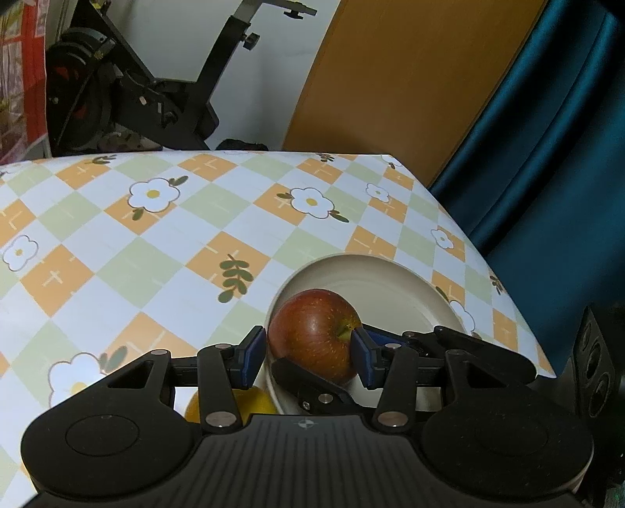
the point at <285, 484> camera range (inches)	1.6
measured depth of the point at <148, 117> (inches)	30.2
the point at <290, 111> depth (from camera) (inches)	41.6
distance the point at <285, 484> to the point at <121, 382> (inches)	2.5
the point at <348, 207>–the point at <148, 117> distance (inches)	31.8
